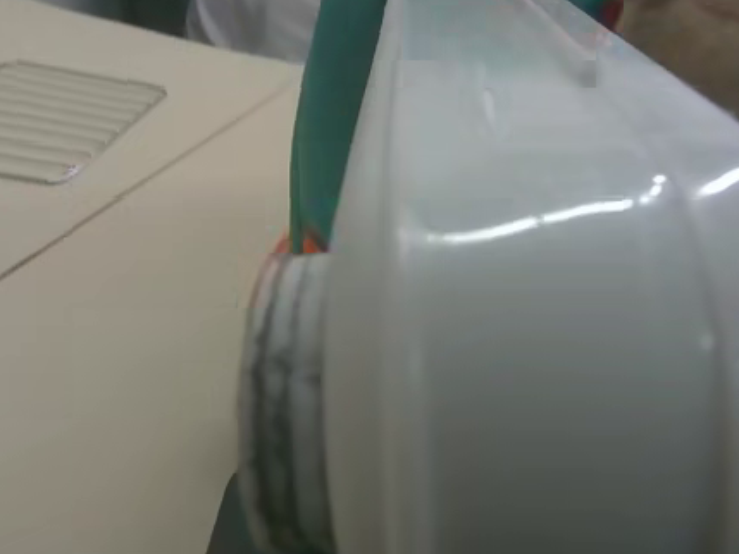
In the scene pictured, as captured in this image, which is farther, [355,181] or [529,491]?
[355,181]

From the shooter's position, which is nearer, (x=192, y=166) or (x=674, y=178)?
(x=674, y=178)

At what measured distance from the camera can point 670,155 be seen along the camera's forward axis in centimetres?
6.7

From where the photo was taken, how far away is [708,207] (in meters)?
0.06

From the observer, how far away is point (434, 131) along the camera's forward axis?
7.3 centimetres

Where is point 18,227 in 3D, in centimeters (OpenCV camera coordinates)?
(-20.7, -2.9, 40.9)

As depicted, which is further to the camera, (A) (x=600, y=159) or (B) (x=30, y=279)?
(B) (x=30, y=279)

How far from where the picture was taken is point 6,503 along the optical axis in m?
0.26

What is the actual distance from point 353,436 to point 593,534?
0.77 inches

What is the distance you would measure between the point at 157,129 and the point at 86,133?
54 mm

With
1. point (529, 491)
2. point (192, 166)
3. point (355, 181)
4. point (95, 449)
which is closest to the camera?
point (529, 491)

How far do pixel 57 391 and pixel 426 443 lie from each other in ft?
0.99

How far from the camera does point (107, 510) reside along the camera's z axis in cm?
26.5

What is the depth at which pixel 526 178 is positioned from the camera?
64mm

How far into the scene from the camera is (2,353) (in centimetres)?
32.5

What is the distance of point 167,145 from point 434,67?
18.81 inches

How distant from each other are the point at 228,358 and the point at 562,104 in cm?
28.9

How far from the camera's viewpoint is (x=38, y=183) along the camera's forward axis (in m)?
0.45

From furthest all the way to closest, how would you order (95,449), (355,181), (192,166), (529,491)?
(192,166), (95,449), (355,181), (529,491)

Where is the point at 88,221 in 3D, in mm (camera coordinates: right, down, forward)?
(-173, -35, 427)

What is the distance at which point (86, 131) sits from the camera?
527mm

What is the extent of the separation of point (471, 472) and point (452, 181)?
0.03 meters

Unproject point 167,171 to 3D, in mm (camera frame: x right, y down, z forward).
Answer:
(-145, -76, 498)
